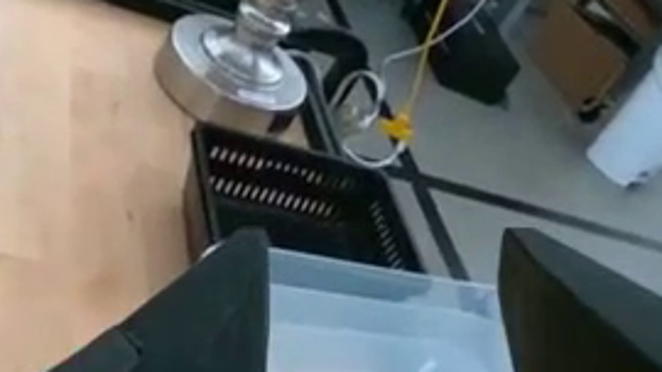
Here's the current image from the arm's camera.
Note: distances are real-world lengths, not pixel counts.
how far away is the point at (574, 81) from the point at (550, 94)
13.6 centimeters
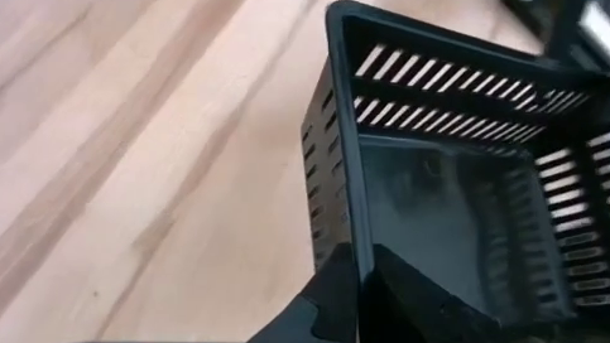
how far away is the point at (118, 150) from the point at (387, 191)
17.1 centimeters
